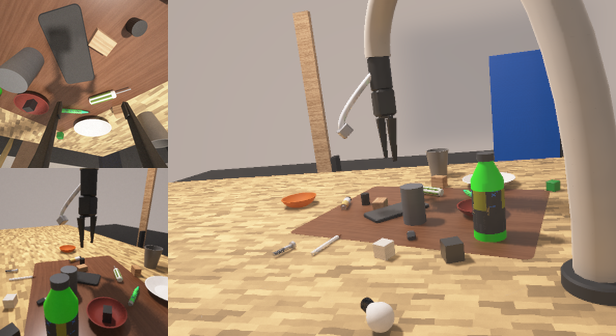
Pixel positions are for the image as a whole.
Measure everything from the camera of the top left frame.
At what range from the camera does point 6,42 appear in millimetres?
190

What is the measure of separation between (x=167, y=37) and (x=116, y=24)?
98 millimetres

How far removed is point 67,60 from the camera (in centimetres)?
20.3

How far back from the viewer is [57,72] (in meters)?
0.234

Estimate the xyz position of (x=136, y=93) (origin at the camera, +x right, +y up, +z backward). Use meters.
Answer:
(0.146, -0.026, -0.273)

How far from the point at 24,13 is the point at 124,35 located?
6.80 inches

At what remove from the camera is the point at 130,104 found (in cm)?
30.6

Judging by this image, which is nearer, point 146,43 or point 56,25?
point 56,25

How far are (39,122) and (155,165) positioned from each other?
1.342 ft

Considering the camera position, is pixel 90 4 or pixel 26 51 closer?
pixel 90 4

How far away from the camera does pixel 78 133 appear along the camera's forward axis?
1.309 feet

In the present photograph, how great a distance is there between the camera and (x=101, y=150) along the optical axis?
0.604 meters

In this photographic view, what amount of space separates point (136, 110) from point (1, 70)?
0.361m

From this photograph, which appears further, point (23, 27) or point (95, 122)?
point (95, 122)

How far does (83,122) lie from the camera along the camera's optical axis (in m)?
0.376

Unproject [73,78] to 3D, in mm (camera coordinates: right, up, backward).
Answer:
(-25, 13, -234)

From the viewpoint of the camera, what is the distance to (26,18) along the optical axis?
164 mm
